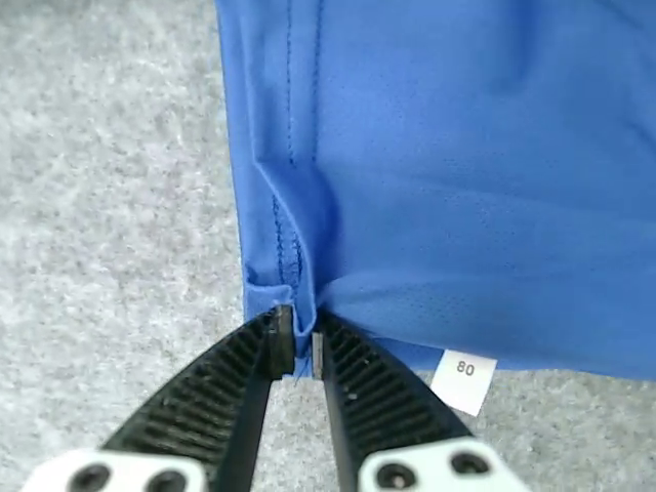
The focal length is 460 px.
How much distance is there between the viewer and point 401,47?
11.8 cm

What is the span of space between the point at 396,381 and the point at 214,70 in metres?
0.094

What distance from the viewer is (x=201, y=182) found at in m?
0.139

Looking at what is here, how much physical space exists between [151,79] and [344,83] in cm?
5.4

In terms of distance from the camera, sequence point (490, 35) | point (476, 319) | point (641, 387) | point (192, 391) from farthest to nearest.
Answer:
1. point (641, 387)
2. point (476, 319)
3. point (490, 35)
4. point (192, 391)

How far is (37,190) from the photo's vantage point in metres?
0.141

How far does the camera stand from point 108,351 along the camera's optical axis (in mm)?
158

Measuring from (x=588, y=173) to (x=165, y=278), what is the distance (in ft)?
0.414

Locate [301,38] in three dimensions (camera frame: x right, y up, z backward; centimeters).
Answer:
(-0.4, 5.1, -11.9)

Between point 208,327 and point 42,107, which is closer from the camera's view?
point 42,107

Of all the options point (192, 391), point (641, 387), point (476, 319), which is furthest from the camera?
point (641, 387)

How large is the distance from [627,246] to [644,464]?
0.095 m

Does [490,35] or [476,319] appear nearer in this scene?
[490,35]

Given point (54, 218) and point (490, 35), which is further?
point (54, 218)

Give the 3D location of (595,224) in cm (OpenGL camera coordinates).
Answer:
(7.6, 0.5, -12.7)

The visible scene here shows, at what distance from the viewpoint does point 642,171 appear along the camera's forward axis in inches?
4.85

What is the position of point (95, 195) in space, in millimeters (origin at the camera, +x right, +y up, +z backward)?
(-66, 14, -141)

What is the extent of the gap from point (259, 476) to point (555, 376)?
11.0 cm

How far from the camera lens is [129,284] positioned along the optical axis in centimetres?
15.0

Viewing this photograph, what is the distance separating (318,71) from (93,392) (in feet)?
0.430

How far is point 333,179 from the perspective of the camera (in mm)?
129

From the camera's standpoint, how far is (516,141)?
0.404 ft

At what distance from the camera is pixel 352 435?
0.083m
